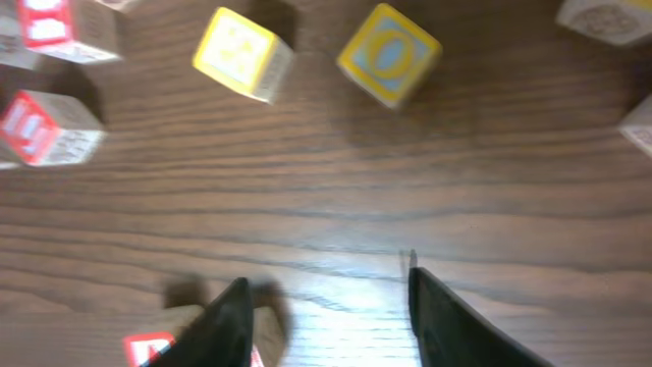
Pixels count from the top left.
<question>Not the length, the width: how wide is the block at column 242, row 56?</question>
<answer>My estimate is 4.1 centimetres.</answer>
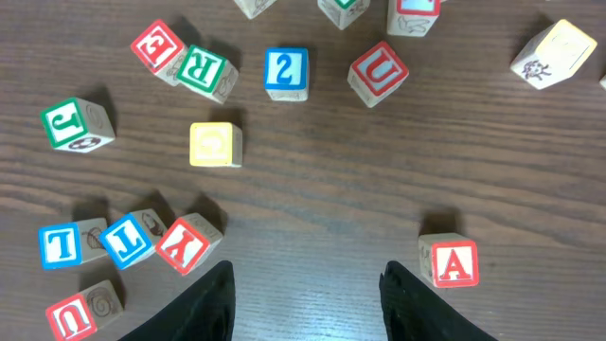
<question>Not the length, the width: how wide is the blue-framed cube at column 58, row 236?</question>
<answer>My estimate is 3.1 centimetres.</answer>
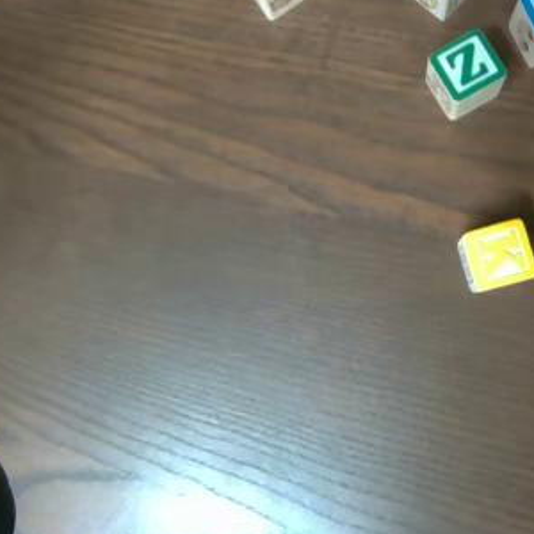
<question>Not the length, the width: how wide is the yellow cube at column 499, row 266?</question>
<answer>My estimate is 3.3 centimetres.</answer>
